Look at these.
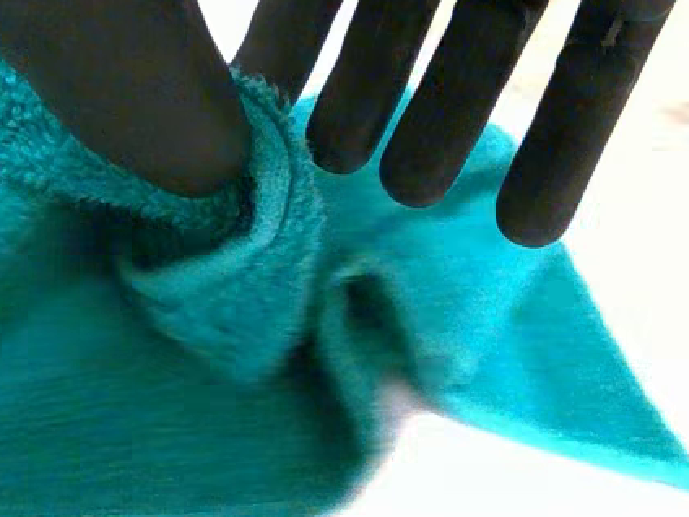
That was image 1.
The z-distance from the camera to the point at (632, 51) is 0.115m.
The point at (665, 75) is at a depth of 0.543m.
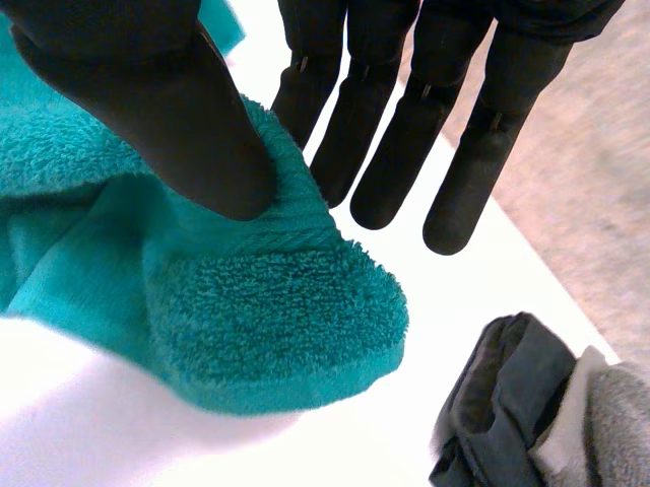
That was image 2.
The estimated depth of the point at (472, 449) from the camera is 0.268m.
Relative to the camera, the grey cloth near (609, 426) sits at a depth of 0.289m.
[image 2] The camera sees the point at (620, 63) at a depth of 0.514m.
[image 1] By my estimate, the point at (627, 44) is 0.114m from the camera.
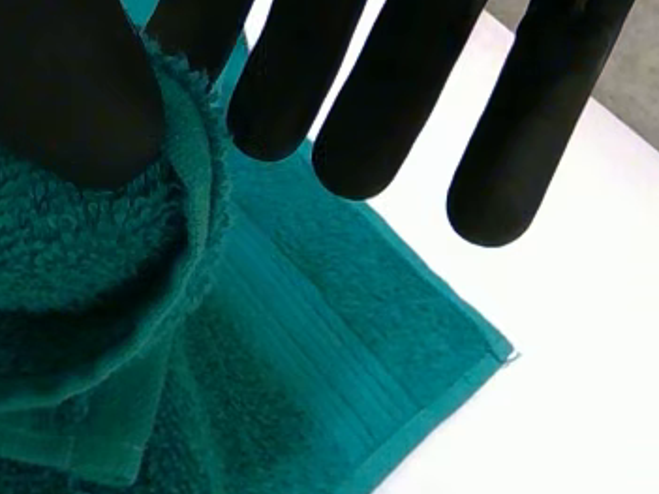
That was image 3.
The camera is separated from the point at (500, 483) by 0.256m.
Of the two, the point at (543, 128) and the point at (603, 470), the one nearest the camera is the point at (543, 128).
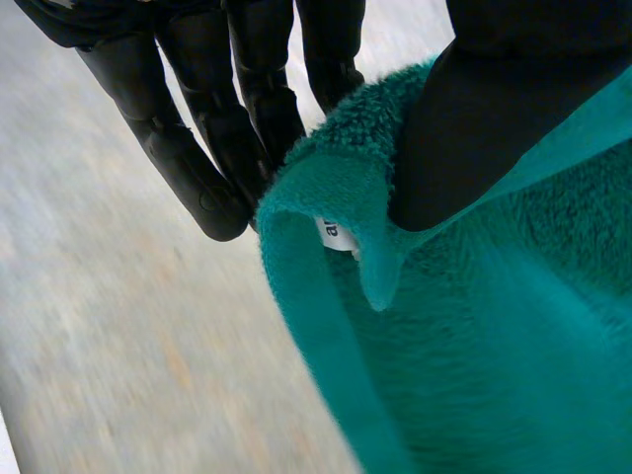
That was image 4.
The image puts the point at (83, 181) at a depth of 0.651m.
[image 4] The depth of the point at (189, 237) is 0.620m.
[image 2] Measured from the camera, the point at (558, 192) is 0.603m away.
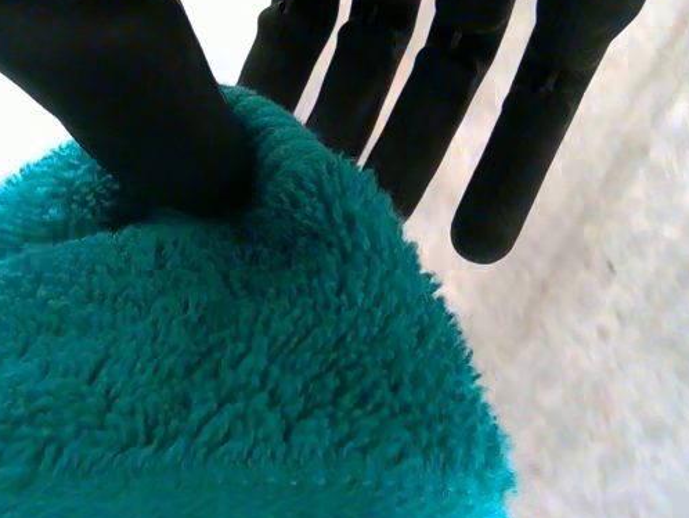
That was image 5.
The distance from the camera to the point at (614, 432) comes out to 0.658m.
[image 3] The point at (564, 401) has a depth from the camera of 0.306m.
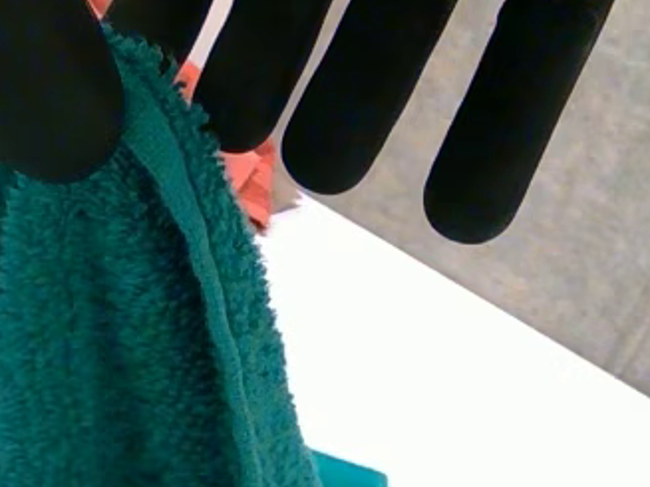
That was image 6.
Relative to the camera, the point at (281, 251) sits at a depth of 0.733m.
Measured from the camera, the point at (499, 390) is 0.646m away.
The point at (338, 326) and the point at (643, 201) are 0.305m apart.
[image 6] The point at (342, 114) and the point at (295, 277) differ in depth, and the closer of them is the point at (342, 114).
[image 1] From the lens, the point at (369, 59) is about 0.131m away.
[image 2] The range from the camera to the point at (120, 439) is 0.204m.
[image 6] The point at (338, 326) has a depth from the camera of 0.641m.
